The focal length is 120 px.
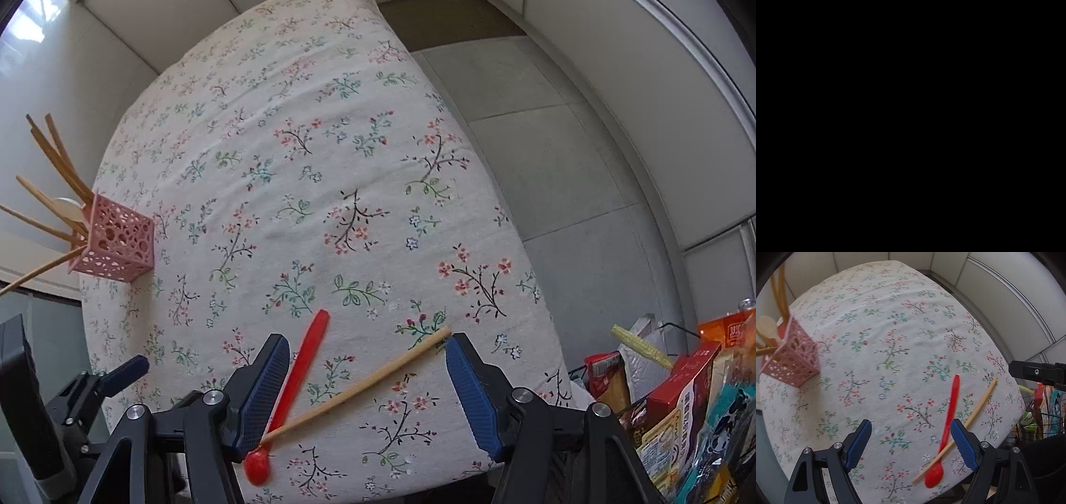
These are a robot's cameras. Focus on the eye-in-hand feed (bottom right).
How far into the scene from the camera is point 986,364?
8.29 inches

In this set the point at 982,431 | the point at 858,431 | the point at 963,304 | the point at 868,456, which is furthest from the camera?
the point at 963,304

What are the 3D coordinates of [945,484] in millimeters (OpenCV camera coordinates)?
(58, 172, 132)

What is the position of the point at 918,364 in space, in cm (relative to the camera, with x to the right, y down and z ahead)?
(1.2, -2.1, 19.3)

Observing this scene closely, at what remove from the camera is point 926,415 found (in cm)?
16.9

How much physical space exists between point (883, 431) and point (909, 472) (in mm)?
76

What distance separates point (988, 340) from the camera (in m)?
0.23

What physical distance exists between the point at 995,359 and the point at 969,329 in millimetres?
89

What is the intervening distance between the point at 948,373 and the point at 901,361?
80mm

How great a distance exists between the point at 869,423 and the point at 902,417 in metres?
0.07

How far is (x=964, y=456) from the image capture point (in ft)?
0.23

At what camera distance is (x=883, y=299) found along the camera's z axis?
239 mm

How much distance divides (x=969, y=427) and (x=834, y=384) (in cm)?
23.0

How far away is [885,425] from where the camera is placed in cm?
15.8

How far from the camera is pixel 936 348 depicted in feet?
0.68

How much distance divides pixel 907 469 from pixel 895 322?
255mm

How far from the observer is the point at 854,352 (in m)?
0.19

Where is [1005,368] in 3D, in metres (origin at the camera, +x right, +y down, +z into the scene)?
(0.215, -0.027, 0.214)

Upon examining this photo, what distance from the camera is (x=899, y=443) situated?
5.97 inches

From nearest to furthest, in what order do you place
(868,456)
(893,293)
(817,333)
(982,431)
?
(868,456)
(982,431)
(817,333)
(893,293)

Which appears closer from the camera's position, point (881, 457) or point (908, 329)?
point (881, 457)

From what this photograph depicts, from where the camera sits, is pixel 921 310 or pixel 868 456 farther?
pixel 921 310

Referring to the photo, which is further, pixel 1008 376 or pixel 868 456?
pixel 1008 376
